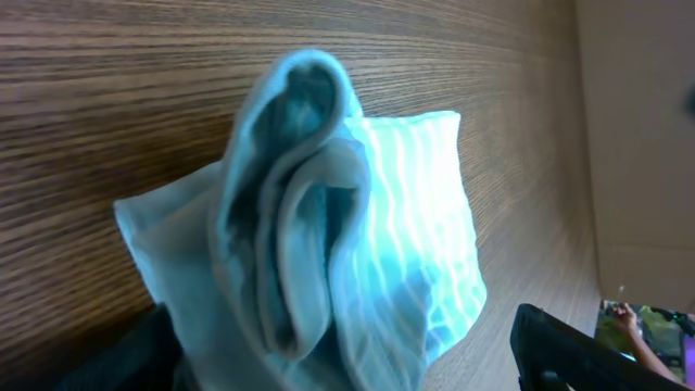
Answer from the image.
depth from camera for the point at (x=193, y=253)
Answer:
Approximately 9.6 centimetres.
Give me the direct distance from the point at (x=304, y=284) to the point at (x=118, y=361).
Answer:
Estimated: 4.2 centimetres.
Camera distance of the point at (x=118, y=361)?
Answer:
Somewhere near 7.1 centimetres.
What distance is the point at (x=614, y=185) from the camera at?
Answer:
The point at (x=614, y=185) sits about 72.0 centimetres away.
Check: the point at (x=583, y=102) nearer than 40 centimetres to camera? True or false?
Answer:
false
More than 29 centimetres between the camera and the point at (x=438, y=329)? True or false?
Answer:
false
